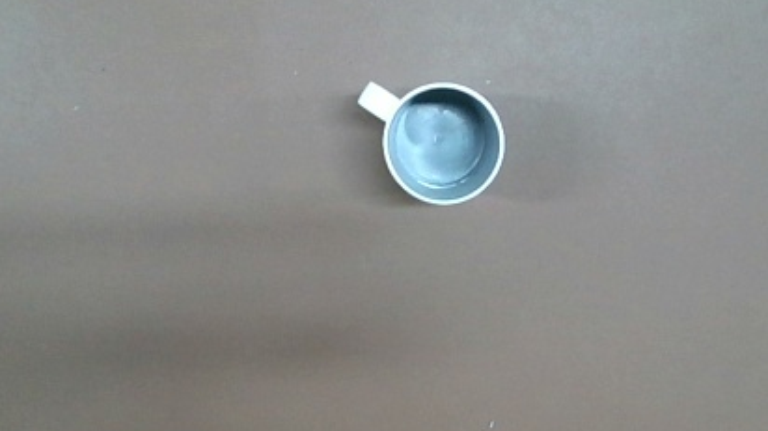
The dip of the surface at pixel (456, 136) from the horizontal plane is 1 degree.
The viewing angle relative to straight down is 9 degrees.
